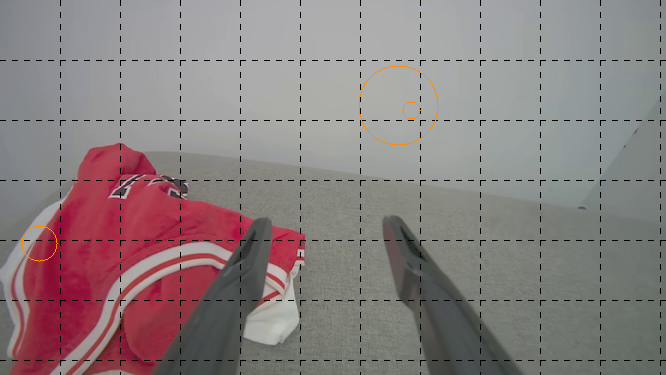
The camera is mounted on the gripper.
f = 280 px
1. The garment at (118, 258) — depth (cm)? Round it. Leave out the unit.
17
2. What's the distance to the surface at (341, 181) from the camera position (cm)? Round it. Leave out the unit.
42
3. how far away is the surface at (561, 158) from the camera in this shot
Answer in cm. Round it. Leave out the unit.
61
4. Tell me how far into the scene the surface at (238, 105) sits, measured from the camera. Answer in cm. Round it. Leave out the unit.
52
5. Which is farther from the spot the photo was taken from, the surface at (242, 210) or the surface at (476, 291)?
surface at (242, 210)
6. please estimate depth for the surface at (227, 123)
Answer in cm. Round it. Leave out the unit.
54
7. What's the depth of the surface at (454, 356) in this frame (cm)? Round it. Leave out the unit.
6
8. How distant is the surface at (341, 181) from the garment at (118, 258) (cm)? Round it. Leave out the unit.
30
